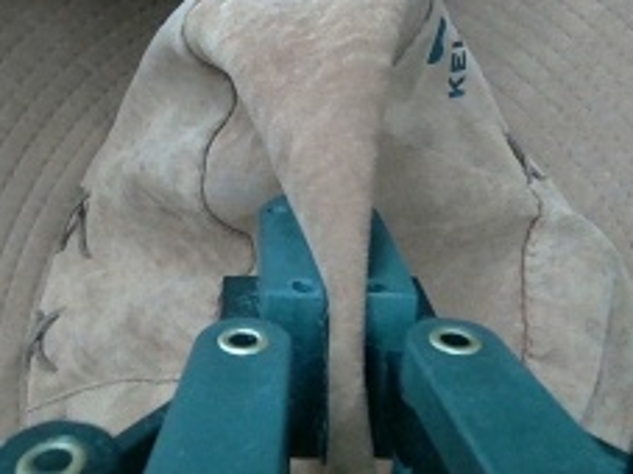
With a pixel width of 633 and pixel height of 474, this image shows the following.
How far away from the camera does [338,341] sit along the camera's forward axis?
0.087 metres

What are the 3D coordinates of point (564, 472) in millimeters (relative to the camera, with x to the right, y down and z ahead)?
(22, 21, 58)

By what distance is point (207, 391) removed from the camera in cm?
6.7

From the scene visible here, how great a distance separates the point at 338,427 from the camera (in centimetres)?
8.6

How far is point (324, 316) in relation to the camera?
0.291ft

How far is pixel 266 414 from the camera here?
6.4 centimetres

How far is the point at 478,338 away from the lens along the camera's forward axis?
0.253ft

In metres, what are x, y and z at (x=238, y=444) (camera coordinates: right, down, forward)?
(-0.008, 0.020, 0.059)

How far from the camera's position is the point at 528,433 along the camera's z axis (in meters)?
0.062

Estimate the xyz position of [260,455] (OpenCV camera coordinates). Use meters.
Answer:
(-0.006, 0.021, 0.058)

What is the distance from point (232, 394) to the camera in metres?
0.066

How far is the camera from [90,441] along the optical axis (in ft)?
0.196
